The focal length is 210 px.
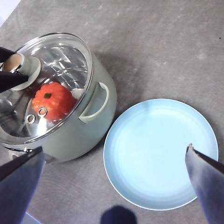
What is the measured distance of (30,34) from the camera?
2.418 ft

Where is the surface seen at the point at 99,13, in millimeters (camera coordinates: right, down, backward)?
(-37, -298, -640)

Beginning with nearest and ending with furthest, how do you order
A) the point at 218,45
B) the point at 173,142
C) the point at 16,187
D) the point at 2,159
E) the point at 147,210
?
the point at 16,187 < the point at 147,210 < the point at 173,142 < the point at 218,45 < the point at 2,159

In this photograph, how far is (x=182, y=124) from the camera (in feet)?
1.275

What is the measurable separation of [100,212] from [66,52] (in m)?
0.323

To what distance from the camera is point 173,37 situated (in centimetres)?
49.2

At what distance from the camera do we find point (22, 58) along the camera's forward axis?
13.81 inches

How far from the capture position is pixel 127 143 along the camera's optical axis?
16.41 inches

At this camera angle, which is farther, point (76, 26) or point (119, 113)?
point (76, 26)

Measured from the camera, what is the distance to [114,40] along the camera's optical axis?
22.19 inches

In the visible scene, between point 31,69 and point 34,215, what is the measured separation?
29.2 cm

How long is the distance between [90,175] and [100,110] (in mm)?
162

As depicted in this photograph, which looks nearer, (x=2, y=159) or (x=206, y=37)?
(x=206, y=37)

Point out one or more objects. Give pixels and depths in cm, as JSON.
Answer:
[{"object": "steamer", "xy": [88, 135], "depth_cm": 38.1}, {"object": "orange pumpkin", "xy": [53, 100], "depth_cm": 40.2}, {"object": "lid", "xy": [62, 55], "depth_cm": 45.6}, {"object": "plate", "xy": [161, 154], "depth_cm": 38.3}]

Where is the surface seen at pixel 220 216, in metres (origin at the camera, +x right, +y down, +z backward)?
(0.050, 0.048, -0.096)

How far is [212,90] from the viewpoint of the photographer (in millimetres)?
400

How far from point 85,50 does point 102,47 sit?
193mm

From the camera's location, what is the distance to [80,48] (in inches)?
15.77
